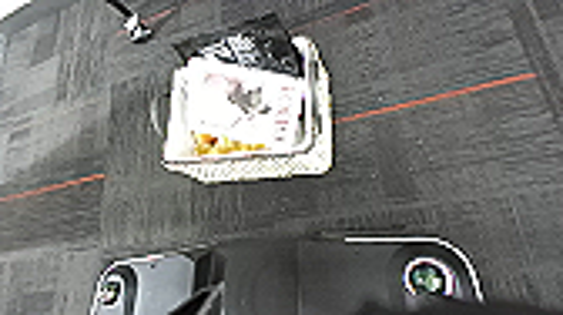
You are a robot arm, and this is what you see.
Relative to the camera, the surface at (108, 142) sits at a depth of 105.8 centimeters.
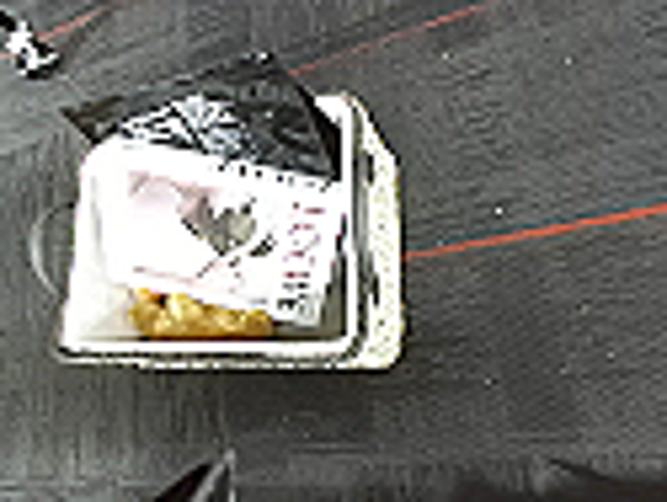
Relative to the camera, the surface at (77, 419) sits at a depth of 72.1 centimeters.
